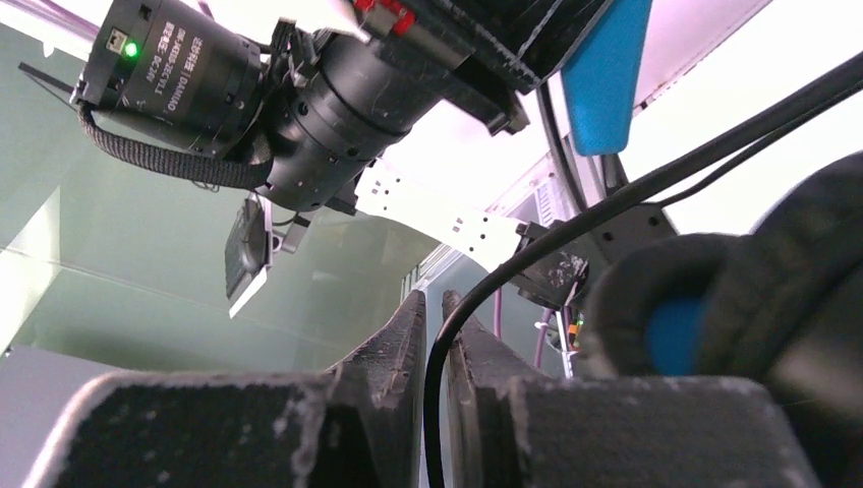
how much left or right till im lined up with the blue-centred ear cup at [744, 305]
Right 71 millimetres.
